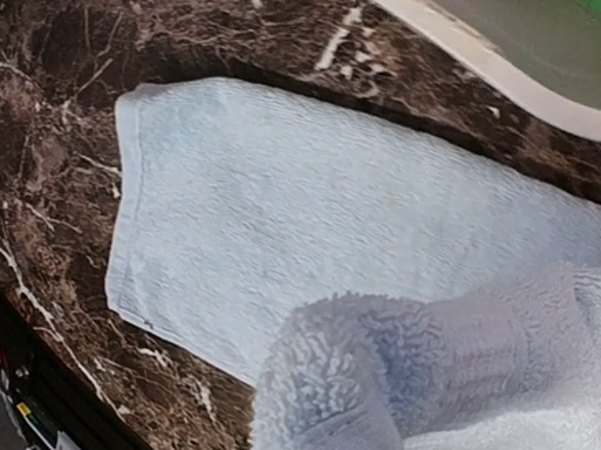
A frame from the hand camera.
What is the true 3D distance from the spot at column 45, row 243 to the spot at column 592, row 346 in inches? -> Best guess: 15 inches.
Find the distance between the spot at column 45, row 243 and the camera. In inches, please. -> Its depth is about 14 inches.
Find the distance between the spot at column 321, row 58 and the spot at column 373, row 231. In inches, please. -> My estimate is 4 inches.
From this vantage point, how far off is the spot at column 297, row 29 in inches? -> It's about 9 inches away.
Report the point-to-point distance between the spot at column 30, row 303 and the spot at column 297, row 29. In inches, please. -> 13 inches or so.
Tell me the distance from the camera to the spot at column 321, row 58. In inches, please. -> The camera is 9 inches from the spot at column 321, row 58.
